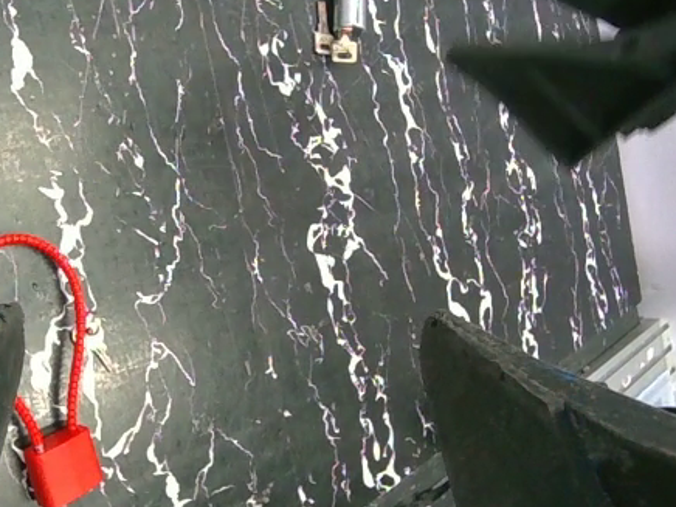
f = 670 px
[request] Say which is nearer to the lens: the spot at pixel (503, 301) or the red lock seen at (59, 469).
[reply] the red lock seen at (59, 469)
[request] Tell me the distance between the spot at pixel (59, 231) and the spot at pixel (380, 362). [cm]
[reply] about 27.8 cm
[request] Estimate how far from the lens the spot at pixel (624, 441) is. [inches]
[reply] about 3.2 in
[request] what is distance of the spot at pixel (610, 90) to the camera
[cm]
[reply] about 30.9 cm
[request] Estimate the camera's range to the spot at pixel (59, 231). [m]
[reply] about 0.342 m
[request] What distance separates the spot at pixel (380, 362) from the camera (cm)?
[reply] about 53.1 cm
